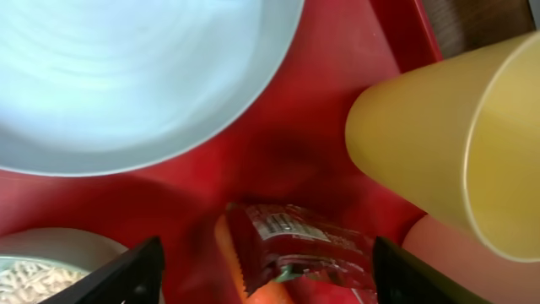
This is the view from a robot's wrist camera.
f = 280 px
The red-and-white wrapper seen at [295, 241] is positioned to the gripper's right.
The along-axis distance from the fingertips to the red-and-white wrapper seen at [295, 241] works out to 0.3 inches.
